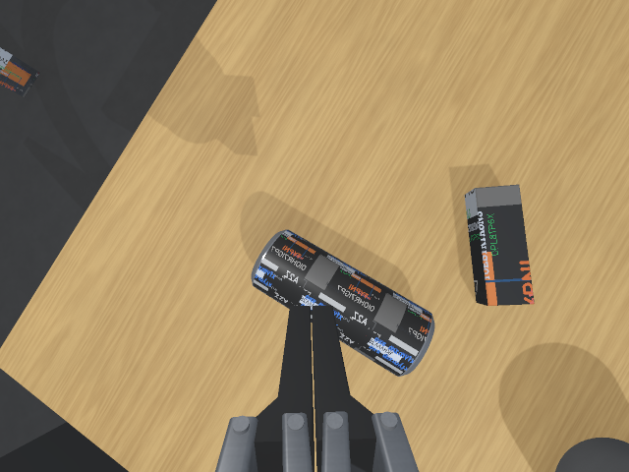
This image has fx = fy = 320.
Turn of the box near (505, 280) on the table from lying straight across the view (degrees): 87°
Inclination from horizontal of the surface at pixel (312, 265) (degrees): 28°
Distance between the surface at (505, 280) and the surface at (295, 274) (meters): 0.156m
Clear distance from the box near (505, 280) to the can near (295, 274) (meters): 0.042m
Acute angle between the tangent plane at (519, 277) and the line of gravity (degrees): 90°
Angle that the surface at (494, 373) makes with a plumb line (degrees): 90°
